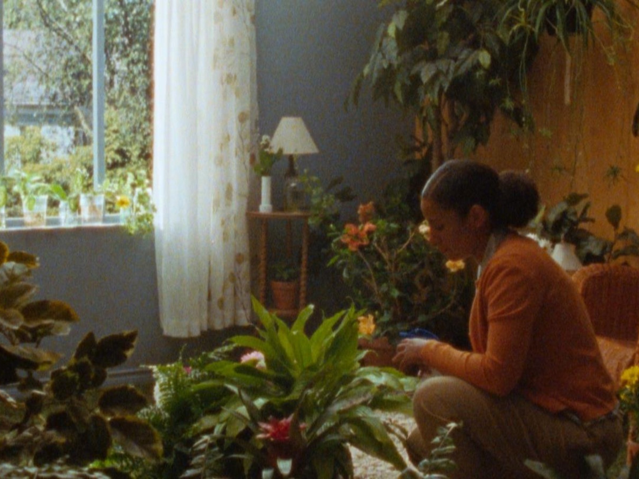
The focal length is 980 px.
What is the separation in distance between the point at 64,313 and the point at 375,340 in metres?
3.54

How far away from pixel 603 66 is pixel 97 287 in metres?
2.63

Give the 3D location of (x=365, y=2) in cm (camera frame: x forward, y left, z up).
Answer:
(559, -26, 135)

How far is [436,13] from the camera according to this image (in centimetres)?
478

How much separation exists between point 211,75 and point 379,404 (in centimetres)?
287

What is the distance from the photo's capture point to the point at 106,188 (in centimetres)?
487

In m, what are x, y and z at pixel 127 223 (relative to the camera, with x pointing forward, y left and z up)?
(4.83, 0.94, 0.08)

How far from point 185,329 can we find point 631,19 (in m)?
2.59

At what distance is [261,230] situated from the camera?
16.9 ft

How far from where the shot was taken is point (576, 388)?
2280 mm

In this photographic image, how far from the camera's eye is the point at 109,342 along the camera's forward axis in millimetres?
1198

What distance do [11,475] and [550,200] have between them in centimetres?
424

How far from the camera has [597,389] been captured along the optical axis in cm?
230

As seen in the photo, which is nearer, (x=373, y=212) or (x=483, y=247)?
(x=483, y=247)

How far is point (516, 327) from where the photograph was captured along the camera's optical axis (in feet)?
7.28

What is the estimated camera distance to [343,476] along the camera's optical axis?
2307 millimetres

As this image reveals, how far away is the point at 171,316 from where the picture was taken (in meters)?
4.97

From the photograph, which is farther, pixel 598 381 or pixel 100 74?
pixel 100 74

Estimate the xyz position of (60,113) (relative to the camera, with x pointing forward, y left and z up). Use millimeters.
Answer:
(4827, 1272, 621)

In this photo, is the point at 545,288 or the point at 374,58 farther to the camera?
the point at 374,58

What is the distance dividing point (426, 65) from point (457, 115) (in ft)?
1.09
